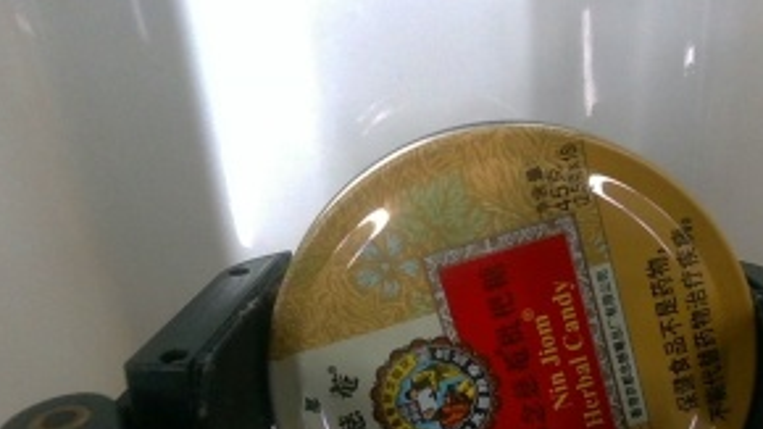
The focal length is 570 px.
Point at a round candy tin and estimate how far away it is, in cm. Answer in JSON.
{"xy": [514, 330], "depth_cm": 7.9}
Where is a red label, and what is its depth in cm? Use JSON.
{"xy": [514, 288], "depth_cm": 7.8}
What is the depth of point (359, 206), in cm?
7.7
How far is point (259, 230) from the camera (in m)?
0.14
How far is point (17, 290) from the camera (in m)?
0.14
